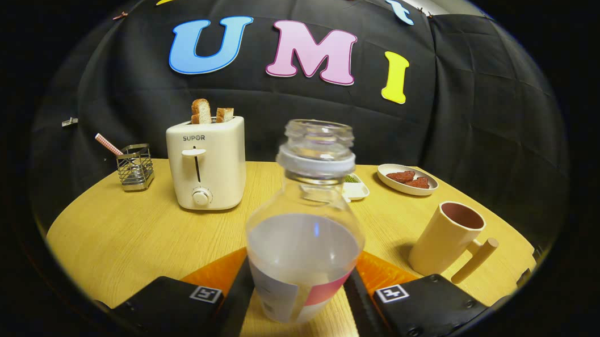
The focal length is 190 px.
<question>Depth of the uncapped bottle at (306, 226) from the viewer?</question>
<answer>around 0.080 m</answer>
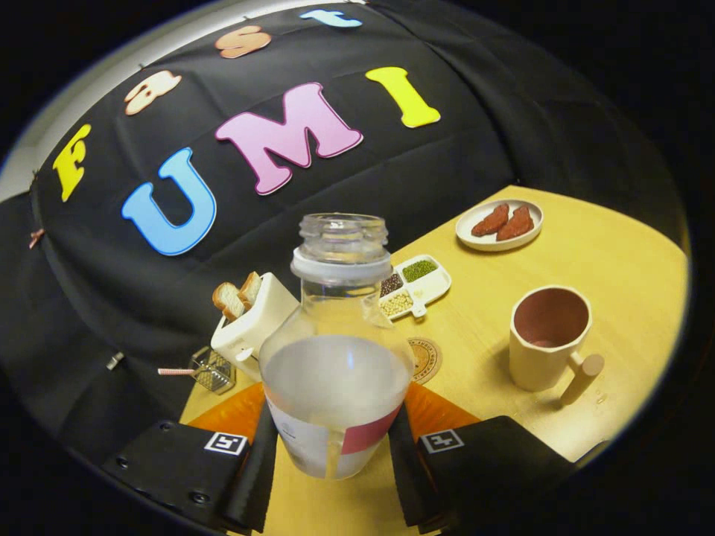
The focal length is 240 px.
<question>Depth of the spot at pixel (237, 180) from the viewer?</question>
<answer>around 0.565 m</answer>
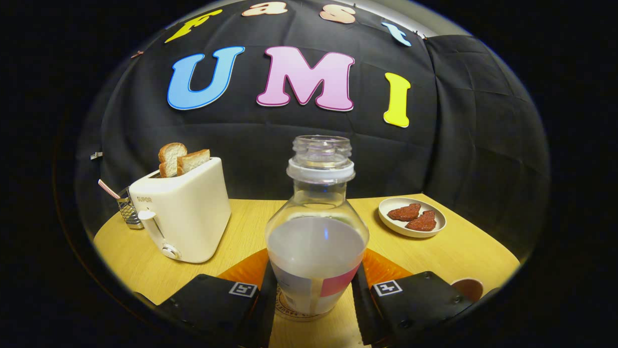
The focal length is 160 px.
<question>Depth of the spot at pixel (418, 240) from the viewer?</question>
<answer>around 0.280 m</answer>
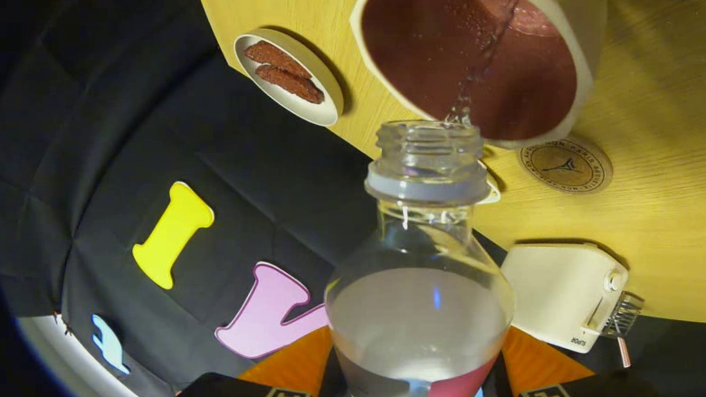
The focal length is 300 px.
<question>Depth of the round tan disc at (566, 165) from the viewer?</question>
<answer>around 0.226 m</answer>
